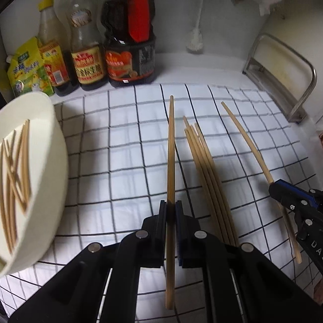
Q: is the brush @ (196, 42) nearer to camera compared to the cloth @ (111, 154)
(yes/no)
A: No.
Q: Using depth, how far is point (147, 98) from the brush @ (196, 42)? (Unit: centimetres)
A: Somewhere around 20.8 centimetres.
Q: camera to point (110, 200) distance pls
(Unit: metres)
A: Close to 0.173 metres.
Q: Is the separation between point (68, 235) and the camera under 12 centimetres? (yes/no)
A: No.
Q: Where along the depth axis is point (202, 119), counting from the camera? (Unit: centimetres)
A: 24.2 centimetres, roughly.
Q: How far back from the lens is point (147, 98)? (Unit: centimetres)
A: 24.5 centimetres or so.
